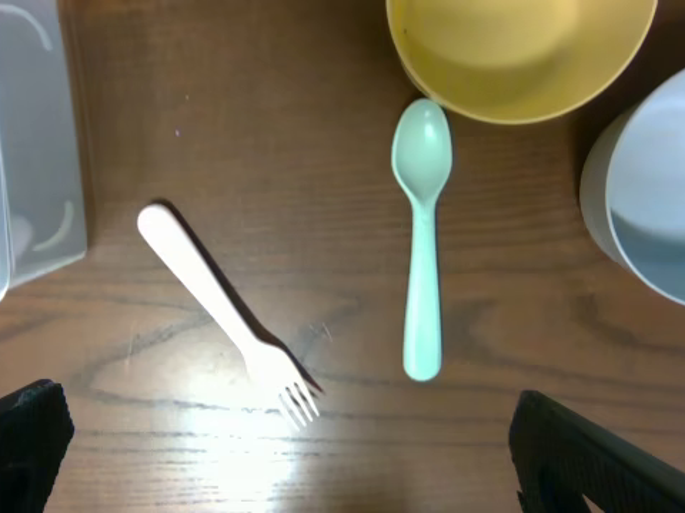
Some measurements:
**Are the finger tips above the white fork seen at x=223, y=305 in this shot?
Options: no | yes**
no

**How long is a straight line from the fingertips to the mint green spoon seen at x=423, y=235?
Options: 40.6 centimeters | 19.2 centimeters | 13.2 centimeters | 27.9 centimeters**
19.2 centimeters

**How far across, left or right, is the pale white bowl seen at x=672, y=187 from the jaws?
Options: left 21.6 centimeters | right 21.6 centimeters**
right 21.6 centimeters

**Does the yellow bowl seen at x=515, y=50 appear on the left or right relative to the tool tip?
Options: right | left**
right

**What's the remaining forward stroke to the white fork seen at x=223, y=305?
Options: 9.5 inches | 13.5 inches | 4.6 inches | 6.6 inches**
6.6 inches

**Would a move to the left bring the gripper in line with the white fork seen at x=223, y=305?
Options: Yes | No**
Yes

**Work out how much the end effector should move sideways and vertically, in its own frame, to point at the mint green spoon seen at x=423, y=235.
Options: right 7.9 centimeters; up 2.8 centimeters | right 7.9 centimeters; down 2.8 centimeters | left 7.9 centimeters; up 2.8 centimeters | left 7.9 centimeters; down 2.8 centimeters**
right 7.9 centimeters; down 2.8 centimeters

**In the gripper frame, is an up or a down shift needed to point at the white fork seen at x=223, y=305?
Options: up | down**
down

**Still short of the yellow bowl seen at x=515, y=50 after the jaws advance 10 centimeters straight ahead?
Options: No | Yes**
Yes

